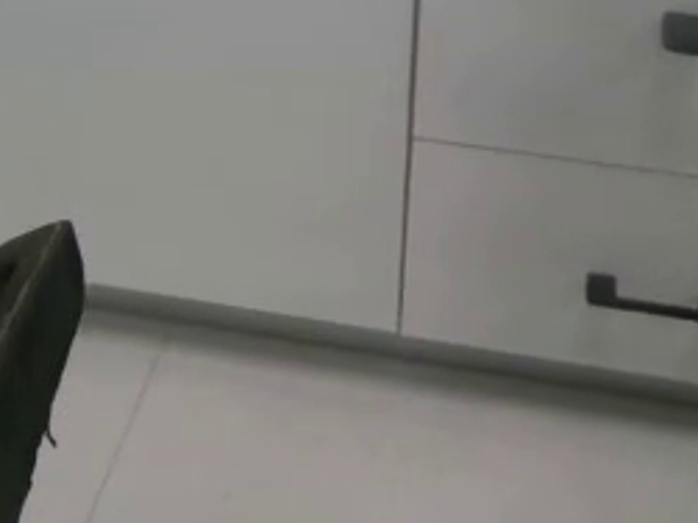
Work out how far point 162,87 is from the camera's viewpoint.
approx. 61.6 centimetres
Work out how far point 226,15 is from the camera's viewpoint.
approx. 56.4 centimetres
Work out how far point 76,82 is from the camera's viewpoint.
approx. 62.4 centimetres
